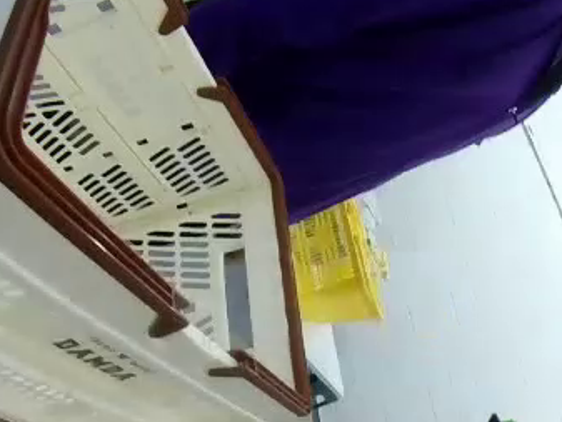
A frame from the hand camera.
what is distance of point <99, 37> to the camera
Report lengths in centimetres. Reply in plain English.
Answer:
Point <99, 37> has a depth from the camera of 44.0 centimetres.
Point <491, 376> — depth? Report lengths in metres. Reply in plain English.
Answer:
Point <491, 376> has a depth from the camera of 3.896 metres.
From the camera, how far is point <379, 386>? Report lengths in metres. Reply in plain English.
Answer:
From the lens, point <379, 386> is about 4.286 metres away.
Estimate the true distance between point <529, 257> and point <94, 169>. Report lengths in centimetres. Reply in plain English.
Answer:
Point <529, 257> and point <94, 169> sit about 410.8 centimetres from each other.
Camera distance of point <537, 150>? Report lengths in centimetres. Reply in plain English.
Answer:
Point <537, 150> lies at roughly 447.5 centimetres from the camera.
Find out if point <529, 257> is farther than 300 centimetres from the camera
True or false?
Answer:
true
